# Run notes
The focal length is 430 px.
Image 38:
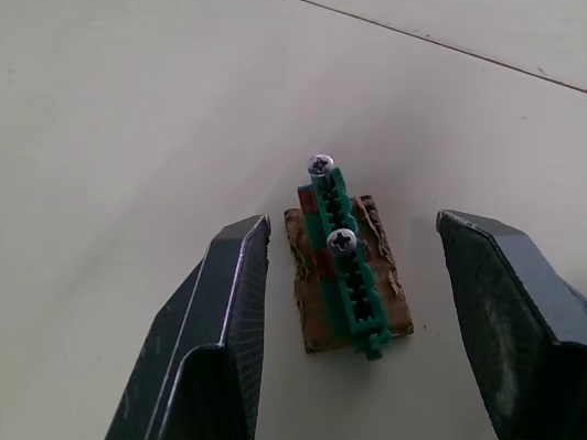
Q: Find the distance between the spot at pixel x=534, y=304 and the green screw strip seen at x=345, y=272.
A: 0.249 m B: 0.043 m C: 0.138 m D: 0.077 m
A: B
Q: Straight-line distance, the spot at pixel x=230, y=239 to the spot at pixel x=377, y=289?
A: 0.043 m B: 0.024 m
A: A
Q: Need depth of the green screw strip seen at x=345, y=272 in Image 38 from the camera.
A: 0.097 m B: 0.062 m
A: A
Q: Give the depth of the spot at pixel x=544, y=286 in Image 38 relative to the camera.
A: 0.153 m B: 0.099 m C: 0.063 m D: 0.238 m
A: C
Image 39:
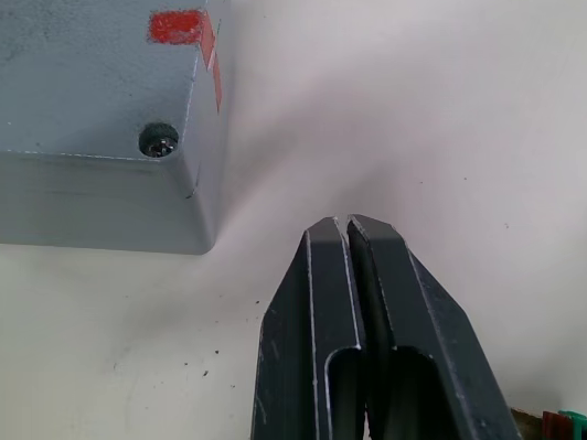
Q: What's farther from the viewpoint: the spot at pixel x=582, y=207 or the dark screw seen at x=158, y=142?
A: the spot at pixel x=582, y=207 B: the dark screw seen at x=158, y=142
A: A
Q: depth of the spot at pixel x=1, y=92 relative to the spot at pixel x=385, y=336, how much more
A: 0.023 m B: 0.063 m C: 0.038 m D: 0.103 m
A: A
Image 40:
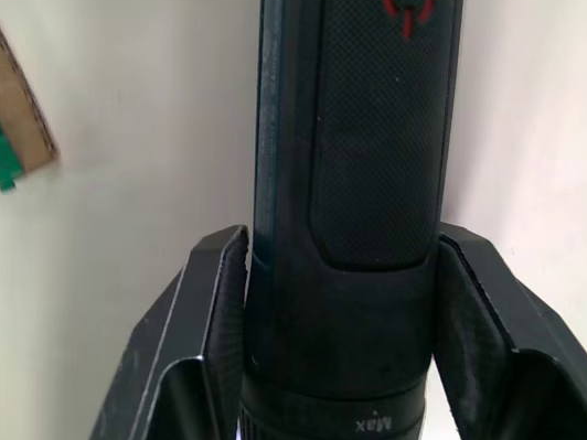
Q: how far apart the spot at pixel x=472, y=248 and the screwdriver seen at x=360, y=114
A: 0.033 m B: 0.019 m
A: A
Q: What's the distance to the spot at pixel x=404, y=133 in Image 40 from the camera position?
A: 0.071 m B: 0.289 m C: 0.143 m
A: A
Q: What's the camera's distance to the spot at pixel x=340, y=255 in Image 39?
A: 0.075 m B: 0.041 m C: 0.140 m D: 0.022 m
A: A
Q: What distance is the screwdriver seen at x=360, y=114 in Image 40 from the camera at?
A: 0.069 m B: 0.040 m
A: A
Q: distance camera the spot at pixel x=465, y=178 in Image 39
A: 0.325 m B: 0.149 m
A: B
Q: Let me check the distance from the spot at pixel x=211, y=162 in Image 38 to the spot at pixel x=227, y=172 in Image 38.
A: 0.007 m
